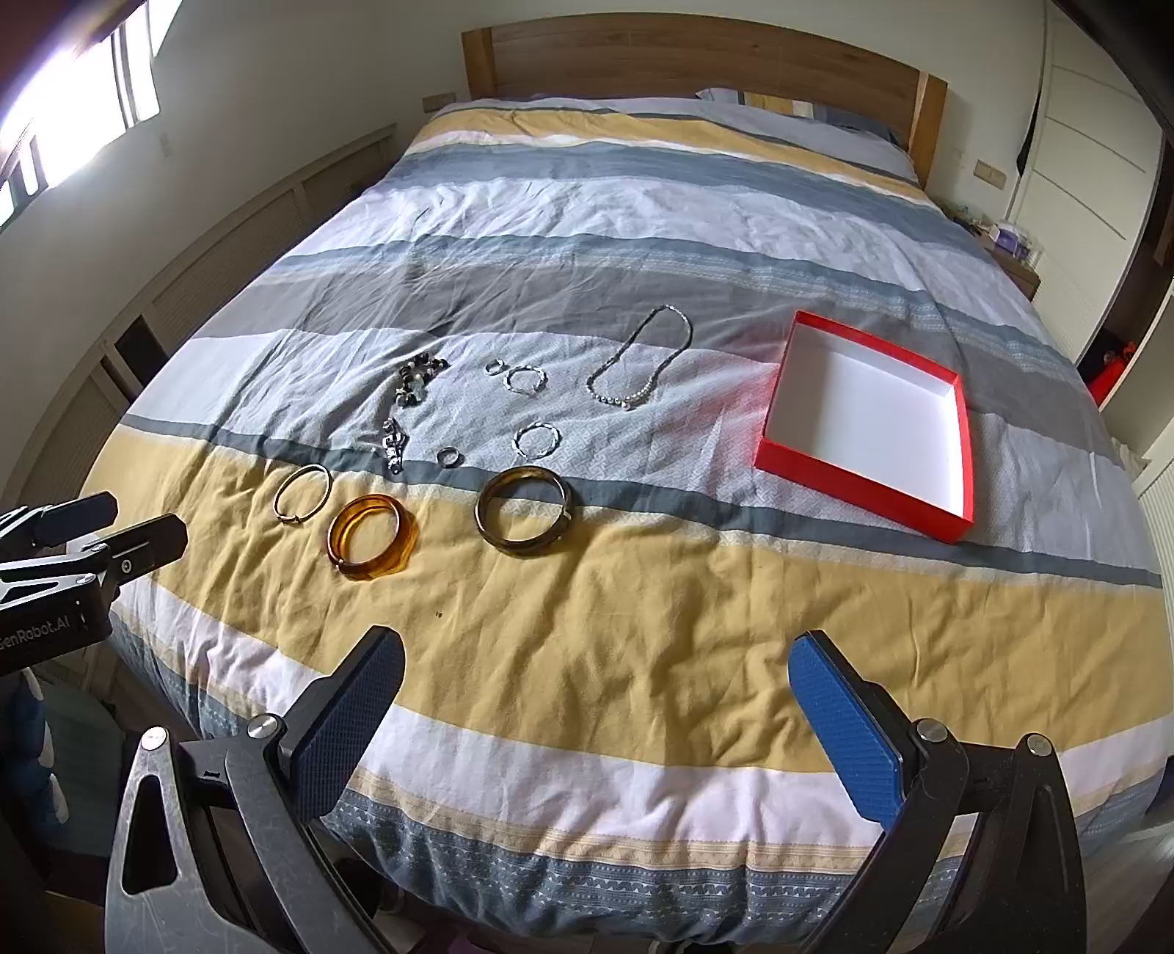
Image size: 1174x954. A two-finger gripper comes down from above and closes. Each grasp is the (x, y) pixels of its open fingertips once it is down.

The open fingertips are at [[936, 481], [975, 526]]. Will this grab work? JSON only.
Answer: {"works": true}

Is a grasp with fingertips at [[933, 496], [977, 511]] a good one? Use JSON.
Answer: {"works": false, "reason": "off_balance"}

